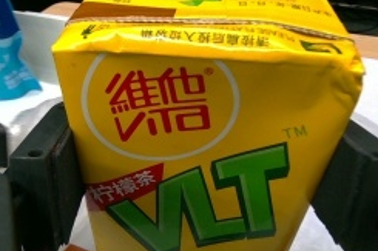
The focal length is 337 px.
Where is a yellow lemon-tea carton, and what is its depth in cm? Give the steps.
Position in the image: (204, 147)
Edge pixels: (74, 137), (341, 137)
Span in the image = 341 - 74 = 267 px
True span: about 5.9 cm
Distance from the camera = focal length * true span / span in the image = 337 * 5.9 / 267 = 7.4 cm
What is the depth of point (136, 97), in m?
0.07
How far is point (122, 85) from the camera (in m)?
0.07
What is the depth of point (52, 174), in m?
0.07
